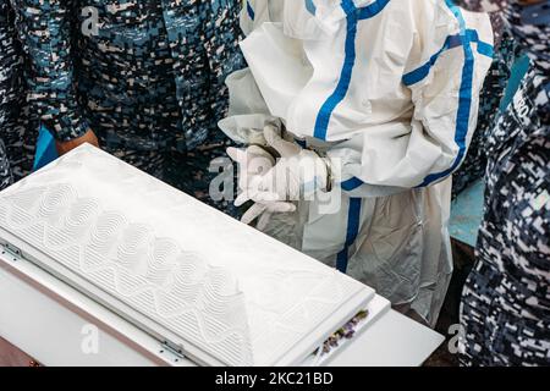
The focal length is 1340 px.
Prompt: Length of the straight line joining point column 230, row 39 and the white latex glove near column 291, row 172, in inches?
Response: ~16.4 inches

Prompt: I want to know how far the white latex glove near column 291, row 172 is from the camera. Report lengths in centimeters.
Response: Depth: 251.3 centimeters.

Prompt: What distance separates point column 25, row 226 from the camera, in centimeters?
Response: 227.1 centimeters, roughly.

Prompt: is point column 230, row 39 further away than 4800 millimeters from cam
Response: no

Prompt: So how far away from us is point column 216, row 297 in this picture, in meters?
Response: Close to 2.148 meters.

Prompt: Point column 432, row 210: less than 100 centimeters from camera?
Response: no

